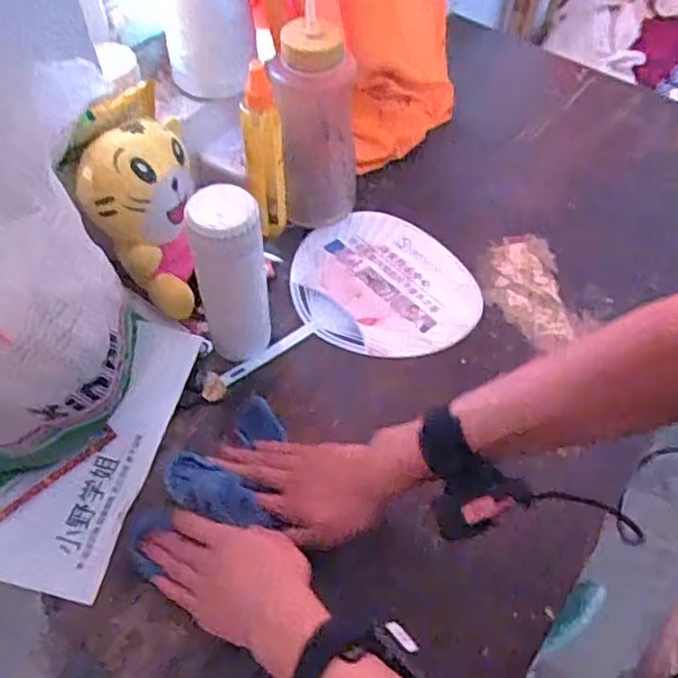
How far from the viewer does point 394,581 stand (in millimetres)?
615

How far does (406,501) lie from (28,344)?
0.968 ft

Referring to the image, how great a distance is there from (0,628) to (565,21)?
1.627 m

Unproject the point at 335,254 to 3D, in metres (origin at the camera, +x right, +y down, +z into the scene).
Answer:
(-0.005, -0.100, 0.782)

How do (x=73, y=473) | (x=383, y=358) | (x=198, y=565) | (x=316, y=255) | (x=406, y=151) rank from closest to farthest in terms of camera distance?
1. (x=198, y=565)
2. (x=73, y=473)
3. (x=383, y=358)
4. (x=316, y=255)
5. (x=406, y=151)

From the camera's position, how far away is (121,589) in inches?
21.93

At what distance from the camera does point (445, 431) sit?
49.0cm

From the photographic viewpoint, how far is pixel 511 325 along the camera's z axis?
0.723m

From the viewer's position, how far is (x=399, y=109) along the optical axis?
891 mm

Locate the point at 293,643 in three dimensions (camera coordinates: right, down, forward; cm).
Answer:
(-2.9, 19.3, 41.8)

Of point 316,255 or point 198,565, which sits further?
point 316,255

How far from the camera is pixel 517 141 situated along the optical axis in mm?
968

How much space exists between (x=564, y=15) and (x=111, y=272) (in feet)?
4.624

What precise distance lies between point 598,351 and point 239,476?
1.061 ft

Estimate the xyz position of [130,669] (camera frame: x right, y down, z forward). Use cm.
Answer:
(-16.5, 26.1, 52.2)

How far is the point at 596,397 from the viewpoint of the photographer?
431 millimetres

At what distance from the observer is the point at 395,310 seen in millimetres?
727

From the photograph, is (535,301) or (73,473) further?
(535,301)

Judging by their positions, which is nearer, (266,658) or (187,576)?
(266,658)

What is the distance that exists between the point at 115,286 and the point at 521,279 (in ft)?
1.460

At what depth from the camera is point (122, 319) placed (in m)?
0.553

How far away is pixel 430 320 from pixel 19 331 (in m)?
0.417

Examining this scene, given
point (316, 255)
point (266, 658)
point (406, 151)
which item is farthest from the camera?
point (406, 151)
